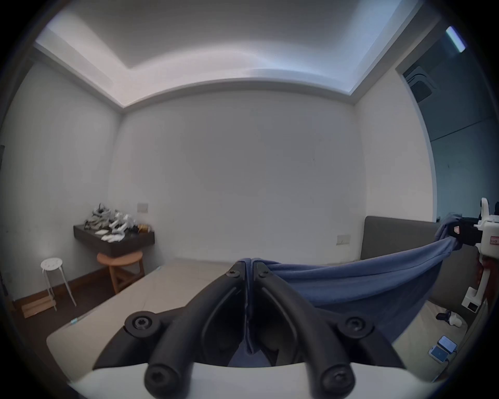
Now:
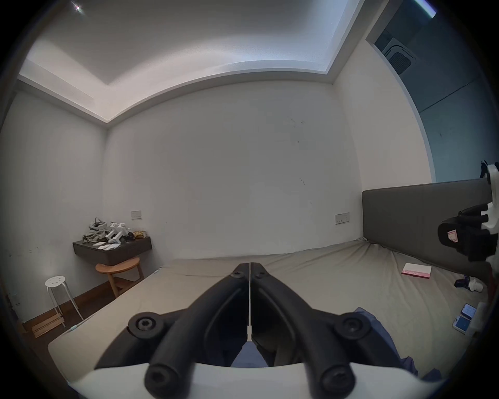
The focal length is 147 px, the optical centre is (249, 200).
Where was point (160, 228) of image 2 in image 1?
[165, 224]
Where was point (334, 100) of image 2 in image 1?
[353, 122]
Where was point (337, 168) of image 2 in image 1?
[346, 191]
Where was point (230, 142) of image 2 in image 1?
[247, 150]
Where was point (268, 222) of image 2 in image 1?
[273, 234]
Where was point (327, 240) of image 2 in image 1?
[325, 258]
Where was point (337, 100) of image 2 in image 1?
[356, 123]
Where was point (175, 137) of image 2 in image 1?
[192, 135]
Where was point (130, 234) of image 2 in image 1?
[135, 227]
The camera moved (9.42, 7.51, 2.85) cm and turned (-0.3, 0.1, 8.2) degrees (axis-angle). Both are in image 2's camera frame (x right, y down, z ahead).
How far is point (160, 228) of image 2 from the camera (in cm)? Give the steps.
Match in image 1: (165, 224)
Lens distortion: too large to triangulate
Depth: about 134.2 cm
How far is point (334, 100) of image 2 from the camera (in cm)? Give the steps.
Match in image 1: (353, 122)
Lens distortion: too large to triangulate
Depth: about 127.4 cm
